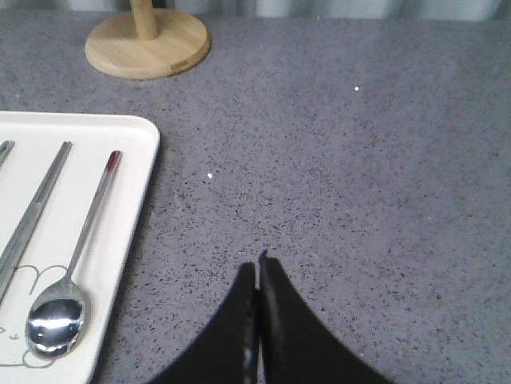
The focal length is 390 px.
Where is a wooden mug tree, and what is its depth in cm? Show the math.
Location: (144, 43)
Endpoints: (87, 39), (209, 39)
Span in the image = 209 - 87 = 122 px
Actual span ≈ 15.0 cm
Distance = focal length * actual span / span in the image = 390 * 15.0 / 122 = 48.0 cm
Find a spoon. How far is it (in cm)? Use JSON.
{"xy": [53, 326], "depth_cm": 25.0}
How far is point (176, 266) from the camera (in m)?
0.292
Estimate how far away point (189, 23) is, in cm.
51.9
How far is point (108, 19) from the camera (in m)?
0.523
